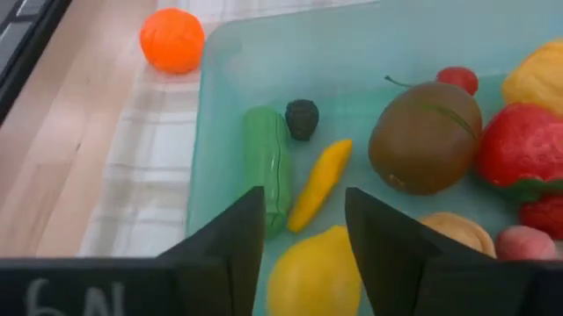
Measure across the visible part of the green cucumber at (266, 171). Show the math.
True size: about 8.2 cm
Opposite edges: (264, 106), (270, 237)
Size in pixels = sqrt((270 - 264)^2 + (237 - 106)^2) = 131 px
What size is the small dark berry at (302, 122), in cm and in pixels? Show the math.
True size: about 2.7 cm
Opposite edges: (302, 99), (302, 140)
Size in pixels = 140 - 99 = 41 px
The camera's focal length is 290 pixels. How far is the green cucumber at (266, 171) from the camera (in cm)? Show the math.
Distance from the camera = focal length * true size / size in pixels = 290 * 8.2 / 131 = 18.2 cm
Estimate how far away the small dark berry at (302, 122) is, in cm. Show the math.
Distance from the camera = focal length * true size / size in pixels = 290 * 2.7 / 41 = 19.1 cm
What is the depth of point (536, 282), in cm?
3.7
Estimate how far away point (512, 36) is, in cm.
16.8
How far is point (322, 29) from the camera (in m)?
0.17
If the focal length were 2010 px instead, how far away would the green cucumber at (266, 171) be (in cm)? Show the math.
Distance from the camera = focal length * true size / size in pixels = 2010 * 8.2 / 131 = 125.8 cm
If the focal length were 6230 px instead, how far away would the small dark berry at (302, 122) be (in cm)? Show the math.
Distance from the camera = focal length * true size / size in pixels = 6230 * 2.7 / 41 = 410.3 cm
